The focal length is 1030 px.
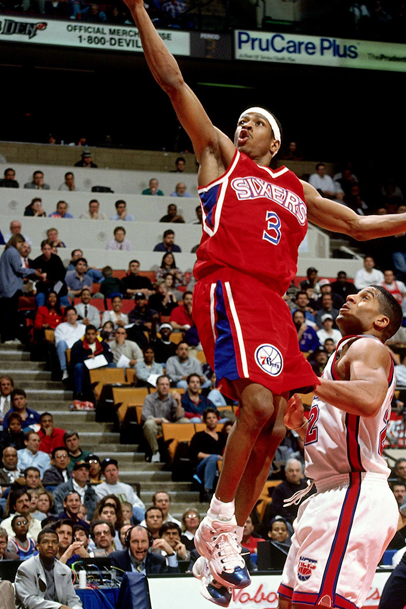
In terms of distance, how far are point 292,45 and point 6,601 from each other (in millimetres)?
15595

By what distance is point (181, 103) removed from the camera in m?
4.56

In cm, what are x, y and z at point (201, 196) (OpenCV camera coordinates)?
(-1, -48, 461)

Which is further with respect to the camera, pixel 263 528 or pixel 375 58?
pixel 375 58

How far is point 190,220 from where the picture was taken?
68.1ft

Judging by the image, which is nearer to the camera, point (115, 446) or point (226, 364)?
point (226, 364)

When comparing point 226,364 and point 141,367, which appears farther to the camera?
point 141,367

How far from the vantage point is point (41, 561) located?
8963 millimetres

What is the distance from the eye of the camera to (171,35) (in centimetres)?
2082

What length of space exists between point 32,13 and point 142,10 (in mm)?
16129

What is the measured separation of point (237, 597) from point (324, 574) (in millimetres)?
4754

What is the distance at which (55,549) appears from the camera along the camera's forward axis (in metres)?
8.94

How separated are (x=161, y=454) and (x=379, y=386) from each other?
940 cm

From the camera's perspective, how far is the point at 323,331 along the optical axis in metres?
16.1

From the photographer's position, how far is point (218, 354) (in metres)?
4.42

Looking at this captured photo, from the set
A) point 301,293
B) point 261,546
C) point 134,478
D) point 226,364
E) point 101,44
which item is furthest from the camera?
point 101,44

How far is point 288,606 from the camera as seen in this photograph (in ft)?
16.0

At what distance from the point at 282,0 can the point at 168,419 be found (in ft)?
36.5

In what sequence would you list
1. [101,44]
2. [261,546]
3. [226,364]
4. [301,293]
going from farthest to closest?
[101,44] > [301,293] > [261,546] > [226,364]

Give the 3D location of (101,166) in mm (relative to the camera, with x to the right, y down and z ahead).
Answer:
(-2240, -3063, 22969)

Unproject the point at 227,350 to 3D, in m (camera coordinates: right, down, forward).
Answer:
(0.10, 0.20, 4.39)

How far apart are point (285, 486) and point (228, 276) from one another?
7709 mm

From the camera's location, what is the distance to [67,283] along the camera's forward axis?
1635 centimetres
